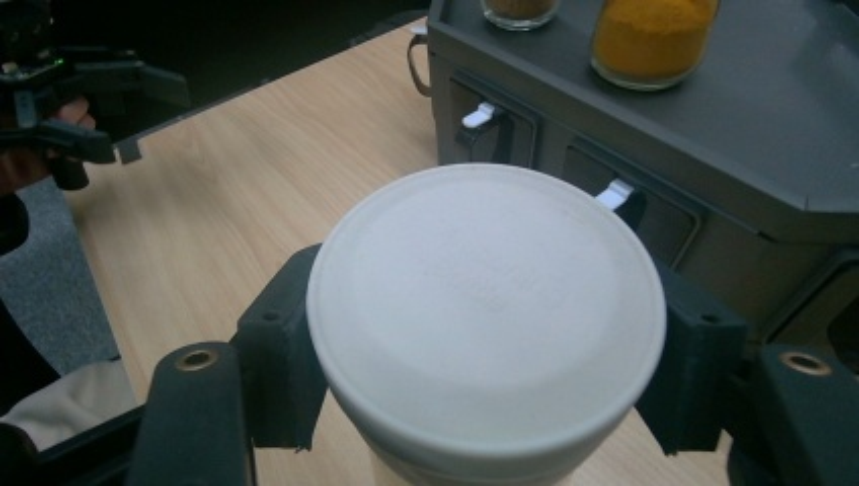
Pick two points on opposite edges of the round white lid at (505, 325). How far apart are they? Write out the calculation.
True span ≈ 5.8 cm
Edges: (308, 325), (665, 325)
Span in the image = 665 − 308 = 357 px
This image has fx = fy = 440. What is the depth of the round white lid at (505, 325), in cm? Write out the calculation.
Distance = focal length × true span / span in the image = 440 × 5.8 / 357 = 7.1 cm
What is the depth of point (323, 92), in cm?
62.7
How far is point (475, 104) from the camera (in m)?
0.35
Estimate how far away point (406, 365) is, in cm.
6.7
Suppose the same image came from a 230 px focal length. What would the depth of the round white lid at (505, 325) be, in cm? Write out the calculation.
Distance = focal length × true span / span in the image = 230 × 5.8 / 357 = 3.7 cm
